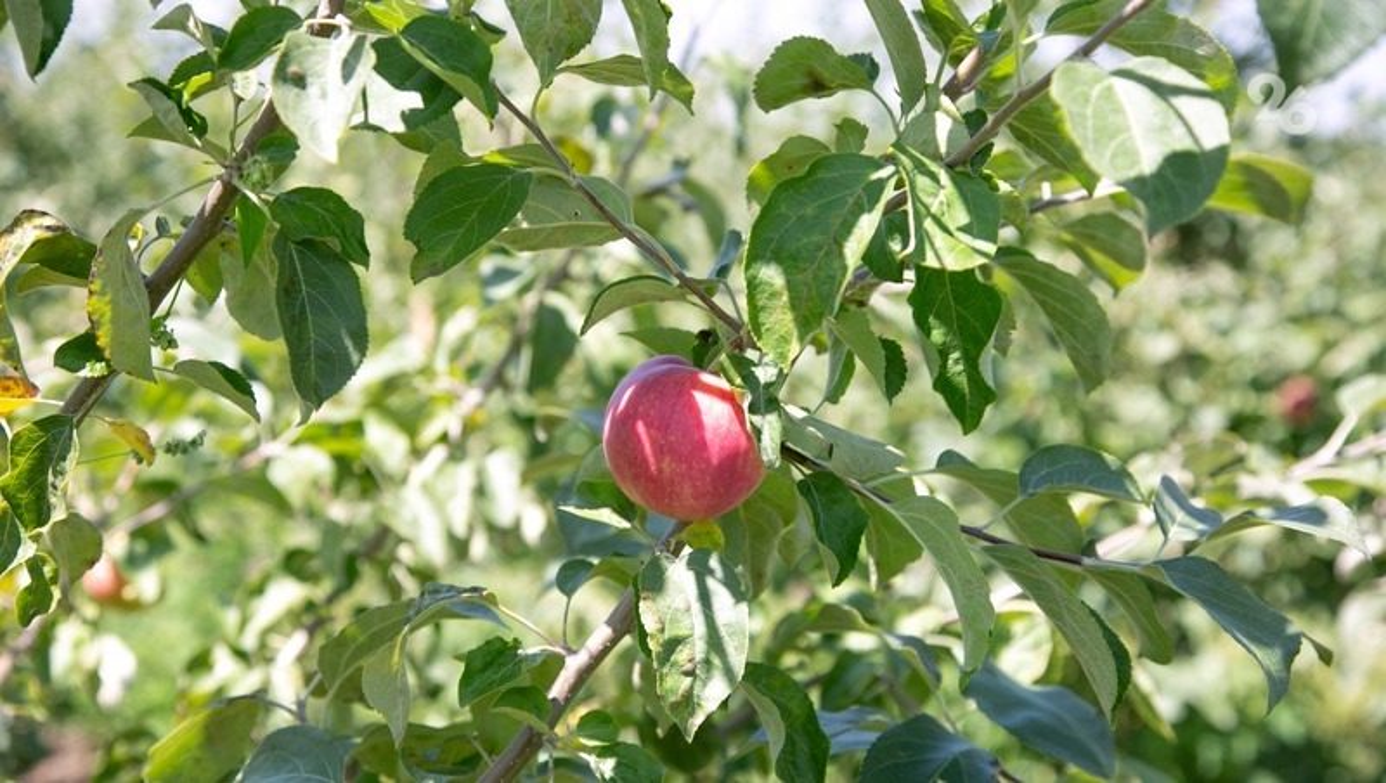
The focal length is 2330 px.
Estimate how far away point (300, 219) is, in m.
1.02
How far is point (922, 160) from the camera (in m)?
0.97
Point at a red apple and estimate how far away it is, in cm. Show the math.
Position in the image: (680, 440)
Edges: (628, 376), (733, 506)
Span in pixels = √((733 - 628)² + (506 - 376)²) = 167 px
Actual span ≈ 7.6 cm
Distance from the camera = focal length × actual span / span in pixels = 2330 × 7.6 / 167 = 106.0 cm
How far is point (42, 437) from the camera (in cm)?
103.5
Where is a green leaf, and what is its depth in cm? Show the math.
Position in the image: (809, 248)
Edges: (761, 347), (856, 155)
Span in pixels = √((856 - 761)² + (347 - 155)²) = 214 px
Actual span ≈ 8.8 cm
Distance from the camera = focal length × actual span / span in pixels = 2330 × 8.8 / 214 = 95.8 cm
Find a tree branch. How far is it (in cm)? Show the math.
Position in the image: (624, 226)
Edges: (496, 90), (747, 342)
Span in pixels = √((747 - 496)² + (342 - 90)²) = 356 px
Actual span ≈ 16.1 cm
Distance from the camera = focal length × actual span / span in pixels = 2330 × 16.1 / 356 = 105.4 cm
